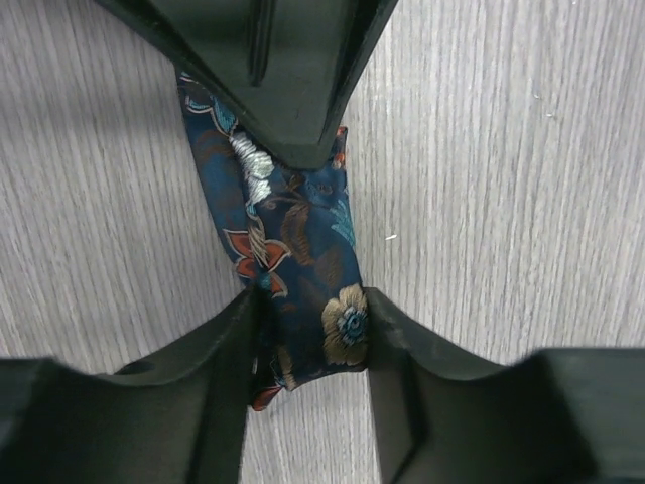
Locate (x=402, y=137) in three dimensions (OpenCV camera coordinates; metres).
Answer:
(0.028, -0.037, 0.138)

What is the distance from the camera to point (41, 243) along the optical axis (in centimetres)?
14.4

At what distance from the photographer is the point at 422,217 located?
0.484ft

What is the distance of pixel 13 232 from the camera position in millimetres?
143

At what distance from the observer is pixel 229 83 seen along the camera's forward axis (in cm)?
9.5

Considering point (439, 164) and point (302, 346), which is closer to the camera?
point (302, 346)

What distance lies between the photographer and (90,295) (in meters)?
0.152

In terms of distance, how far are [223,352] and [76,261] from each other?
3.69 inches

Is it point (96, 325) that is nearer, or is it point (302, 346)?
point (302, 346)

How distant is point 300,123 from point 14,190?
0.355 feet

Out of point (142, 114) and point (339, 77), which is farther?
point (142, 114)

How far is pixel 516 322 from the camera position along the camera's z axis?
16.3 cm

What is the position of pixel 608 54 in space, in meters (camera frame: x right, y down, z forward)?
(0.096, -0.064, 0.133)

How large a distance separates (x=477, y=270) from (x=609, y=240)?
0.053 m

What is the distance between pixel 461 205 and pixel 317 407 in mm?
104

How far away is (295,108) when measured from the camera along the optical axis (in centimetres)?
10.4

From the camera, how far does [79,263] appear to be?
5.80 inches
